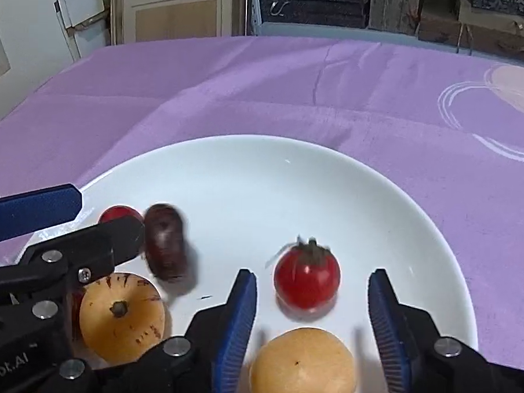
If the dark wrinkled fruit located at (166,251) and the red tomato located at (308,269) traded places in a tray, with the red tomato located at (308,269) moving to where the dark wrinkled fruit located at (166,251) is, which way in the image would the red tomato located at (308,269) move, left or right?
Left
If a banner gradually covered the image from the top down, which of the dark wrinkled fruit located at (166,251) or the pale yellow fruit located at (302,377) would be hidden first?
The dark wrinkled fruit
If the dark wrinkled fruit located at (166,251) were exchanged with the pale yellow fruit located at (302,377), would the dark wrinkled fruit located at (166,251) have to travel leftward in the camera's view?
No
